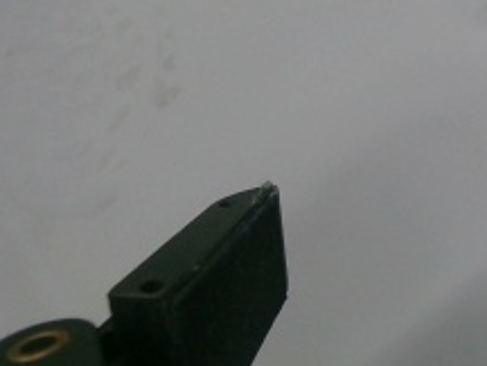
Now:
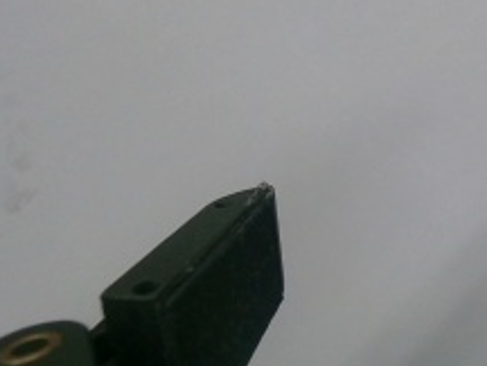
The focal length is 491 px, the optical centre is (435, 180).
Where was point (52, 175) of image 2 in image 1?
[195, 75]
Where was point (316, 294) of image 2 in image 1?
[444, 194]
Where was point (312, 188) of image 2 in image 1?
[440, 90]
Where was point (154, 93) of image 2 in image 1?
[285, 1]
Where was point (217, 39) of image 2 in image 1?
out of view
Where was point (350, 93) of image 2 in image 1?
out of view
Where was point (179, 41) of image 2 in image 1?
out of view
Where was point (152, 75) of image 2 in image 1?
out of view
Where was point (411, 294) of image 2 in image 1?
out of view
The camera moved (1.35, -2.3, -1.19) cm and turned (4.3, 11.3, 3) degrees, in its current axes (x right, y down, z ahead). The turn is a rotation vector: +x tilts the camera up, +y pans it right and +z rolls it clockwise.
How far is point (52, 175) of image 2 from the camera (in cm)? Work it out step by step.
Match in image 1: (195, 75)
Lens distortion: small
Without the rotation = (195, 75) rotated by (-4.3, -11.3, -3) degrees = (60, 119)
Shift in y = 119 - 175 = -56 px
Pixels from centre = 119 - 180 = -61 px
Depth = (focal length · move down - pixels from centre · move ahead) / shift = (491 · (-2.3) - (-61) · (-1.19)) / (-56) = (-1129.3 - 72.59) / (-56) = -1201.89 / (-56) = 21.5 cm
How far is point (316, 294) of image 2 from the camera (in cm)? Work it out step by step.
Match in image 1: (444, 194)
Lens distortion: small
Without the rotation = (444, 194) rotated by (-4.3, -11.3, -3) degrees = (348, 234)
Shift in y = 234 - 294 = -60 px
Pixels from centre = 234 - 180 = 54 px
Depth = (focal length · move down - pixels from centre · move ahead) / shift = (491 · (-2.3) - 54 · (-1.19)) / (-60) = (-1129.3 - (-64.26)) / (-60) = -1065.04 / (-60) = 17.8 cm
